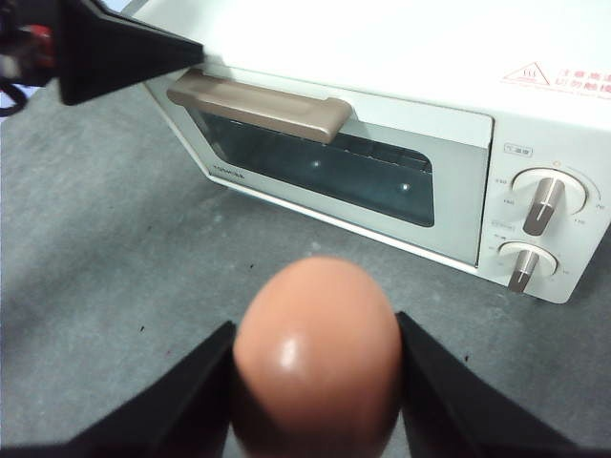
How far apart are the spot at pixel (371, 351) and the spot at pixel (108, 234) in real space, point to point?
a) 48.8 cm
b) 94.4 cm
a
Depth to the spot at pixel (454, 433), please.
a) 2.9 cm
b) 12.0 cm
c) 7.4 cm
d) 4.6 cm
c
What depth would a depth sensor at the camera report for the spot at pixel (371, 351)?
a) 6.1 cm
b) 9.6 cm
b
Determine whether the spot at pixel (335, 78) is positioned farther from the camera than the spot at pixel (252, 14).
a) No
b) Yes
a
